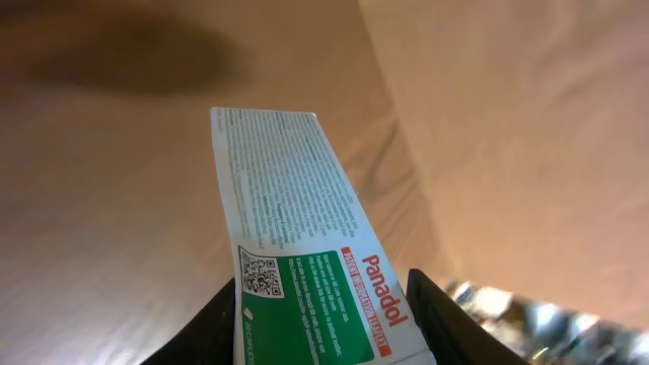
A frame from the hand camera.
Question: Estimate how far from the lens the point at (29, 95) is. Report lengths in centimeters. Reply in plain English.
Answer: About 14.0 centimetres from the camera.

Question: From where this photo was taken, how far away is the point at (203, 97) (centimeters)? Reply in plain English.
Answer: That's 19.6 centimetres.

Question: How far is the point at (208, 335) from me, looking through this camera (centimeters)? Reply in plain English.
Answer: Around 6.2 centimetres.

